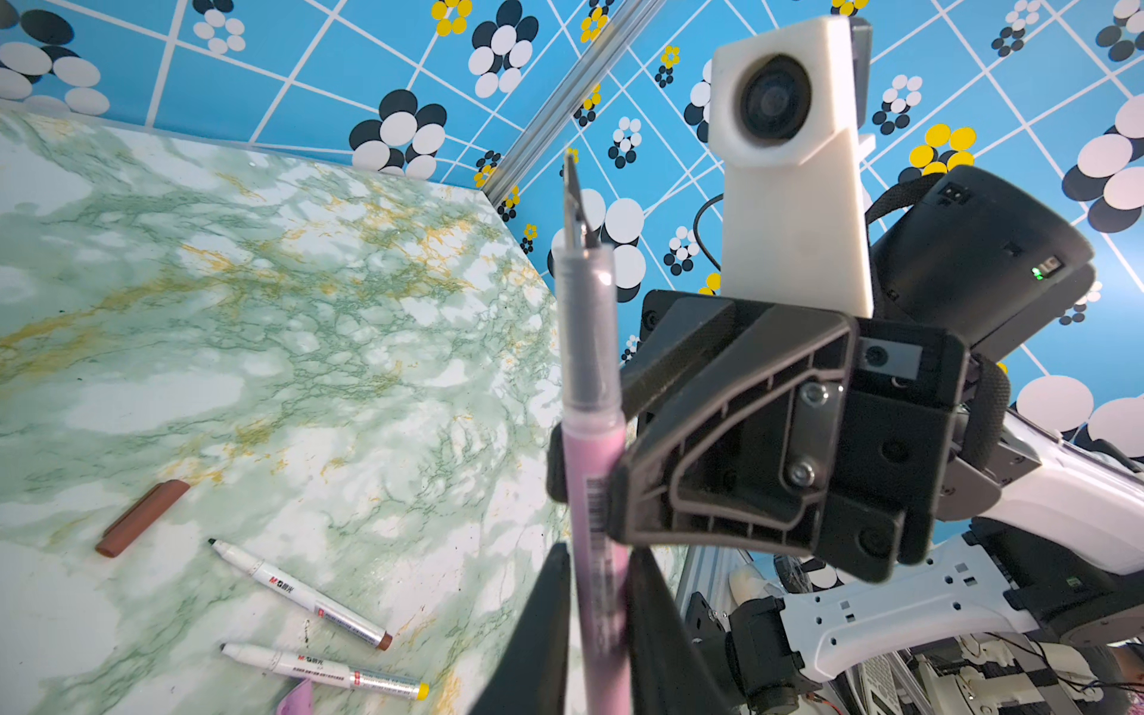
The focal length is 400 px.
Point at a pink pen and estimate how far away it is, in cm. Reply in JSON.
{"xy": [594, 472], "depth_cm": 7.0}
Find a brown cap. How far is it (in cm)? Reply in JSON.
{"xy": [141, 516], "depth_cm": 23.1}
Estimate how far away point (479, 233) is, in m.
0.692
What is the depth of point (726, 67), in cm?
11.7
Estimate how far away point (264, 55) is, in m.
0.407
